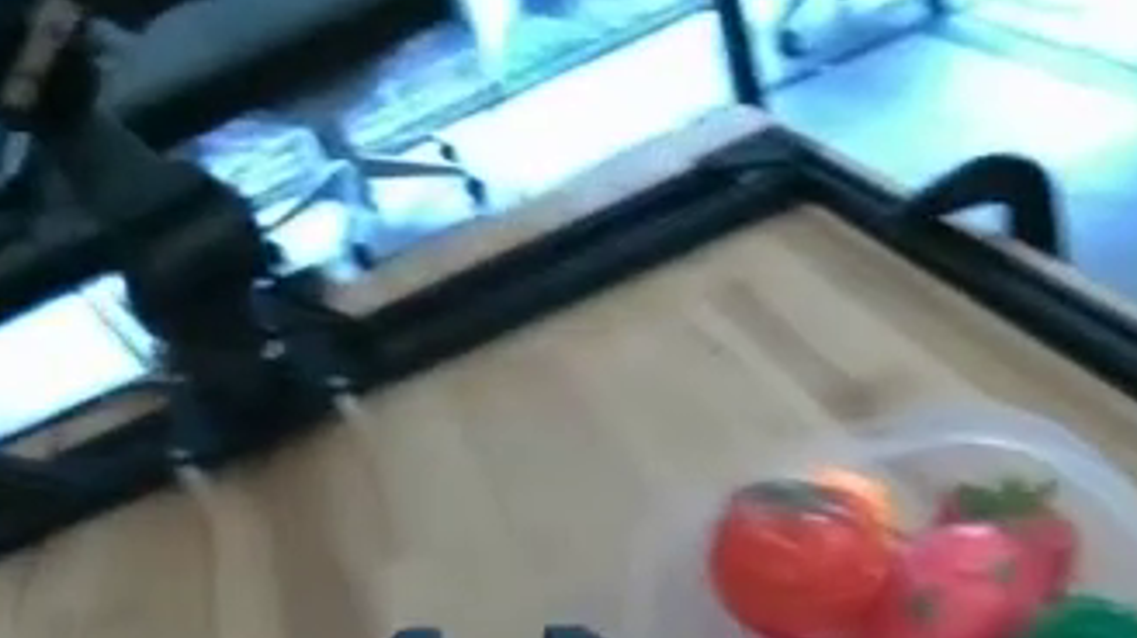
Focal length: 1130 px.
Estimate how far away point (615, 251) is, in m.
0.701
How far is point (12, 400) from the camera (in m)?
0.922
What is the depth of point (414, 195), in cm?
317.4
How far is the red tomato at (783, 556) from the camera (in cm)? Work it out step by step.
Real span ≈ 5.4 cm
Opposite edges: (717, 532), (879, 593)
Span in pixels = sqrt((879 - 717)^2 + (593 - 532)^2) = 173 px
Depth = focal length * real span / span in pixels = 1130 * 5.4 / 173 = 35.3 cm
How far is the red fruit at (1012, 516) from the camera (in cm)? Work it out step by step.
Real span ≈ 4.0 cm
Opposite edges: (974, 487), (1076, 565)
Span in pixels = sqrt((1076 - 974)^2 + (565 - 487)^2) = 128 px
Depth = focal length * real span / span in pixels = 1130 * 4.0 / 128 = 35.3 cm
